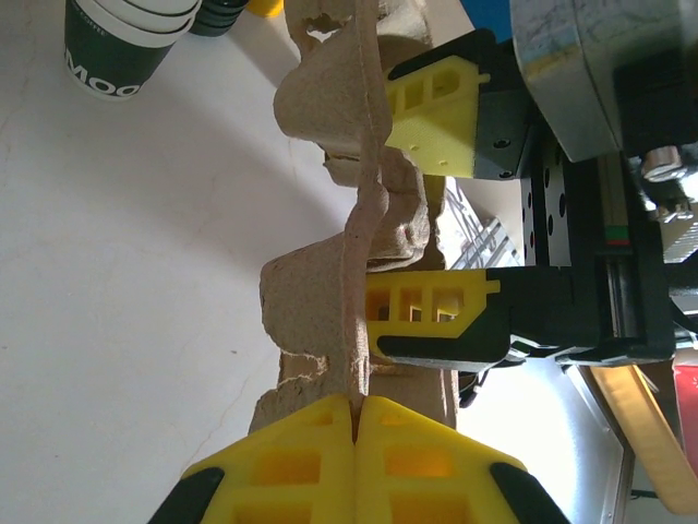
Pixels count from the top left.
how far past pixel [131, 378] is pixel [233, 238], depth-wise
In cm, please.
9.5 centimetres.

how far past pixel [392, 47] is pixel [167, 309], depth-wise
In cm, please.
20.1 centimetres.

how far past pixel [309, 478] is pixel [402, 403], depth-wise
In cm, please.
9.1 centimetres.

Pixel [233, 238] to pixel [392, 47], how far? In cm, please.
30.0 centimetres.

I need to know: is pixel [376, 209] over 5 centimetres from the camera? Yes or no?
Yes.

